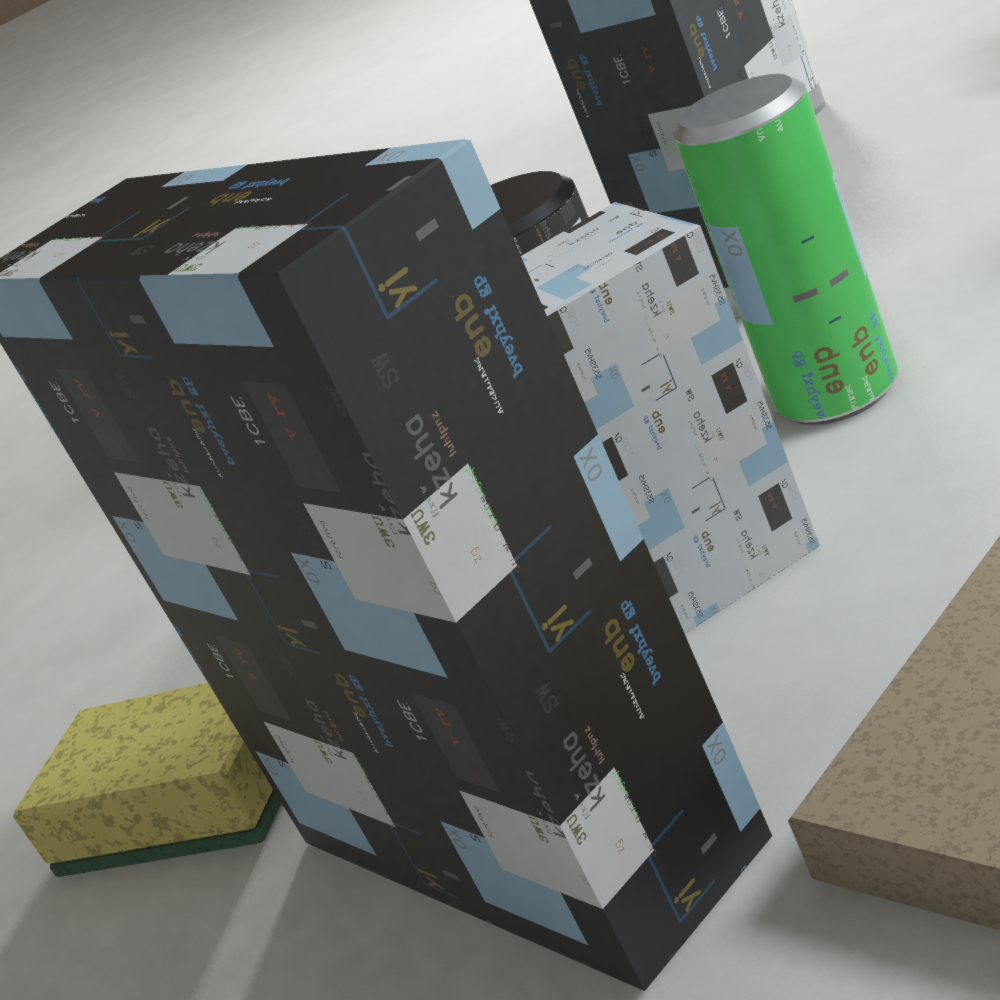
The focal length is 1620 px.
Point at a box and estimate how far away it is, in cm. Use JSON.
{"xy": [392, 537], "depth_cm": 37.8}
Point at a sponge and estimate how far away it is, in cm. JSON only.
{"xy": [146, 785], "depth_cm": 57.0}
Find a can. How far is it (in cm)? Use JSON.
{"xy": [787, 248], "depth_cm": 61.9}
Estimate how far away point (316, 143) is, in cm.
145.2
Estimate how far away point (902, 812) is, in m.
0.42
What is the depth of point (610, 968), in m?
0.45
